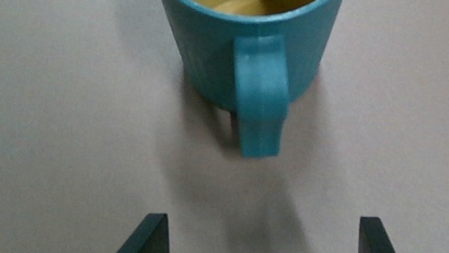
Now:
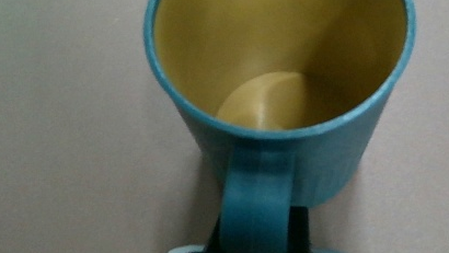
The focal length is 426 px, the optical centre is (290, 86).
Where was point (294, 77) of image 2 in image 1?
[252, 1]
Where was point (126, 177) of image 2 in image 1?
[117, 106]
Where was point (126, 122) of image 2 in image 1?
[105, 58]
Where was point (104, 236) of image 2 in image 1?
[108, 156]
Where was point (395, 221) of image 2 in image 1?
[354, 109]
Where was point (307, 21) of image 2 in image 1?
out of view
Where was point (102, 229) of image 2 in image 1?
[105, 151]
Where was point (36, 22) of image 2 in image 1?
out of view
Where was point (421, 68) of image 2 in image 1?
out of view
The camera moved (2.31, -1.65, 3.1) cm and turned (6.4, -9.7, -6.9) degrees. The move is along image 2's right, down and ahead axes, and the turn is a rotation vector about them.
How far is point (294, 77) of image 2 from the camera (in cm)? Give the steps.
In image 1: (252, 1)
Lens distortion: small
With the camera's turn undone = (252, 1) rotated by (-6.4, 9.7, 6.9) degrees = (332, 50)
Disparity in x = 332 - 294 = 38 px
Pixels from centre = 332 - 290 = 42 px
Depth = (focal length * move right - pixels from centre * move ahead) / disparity = (426 * 2.31 - 42 * 3.1) / 38 = (984.06 - 130.2) / 38 = 853.86 / 38 = 22.5 cm
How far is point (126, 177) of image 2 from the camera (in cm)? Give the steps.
In image 1: (117, 106)
Lens distortion: small
With the camera's turn undone = (117, 106) rotated by (-6.4, 9.7, 6.9) degrees = (191, 136)
Disparity in x = 191 - 126 = 65 px
Pixels from centre = 191 - 290 = -99 px
Depth = (focal length * move right - pixels from centre * move ahead) / disparity = (426 * 2.31 - (-99) * 3.1) / 65 = (984.06 - (-306.9)) / 65 = 1290.96 / 65 = 19.9 cm
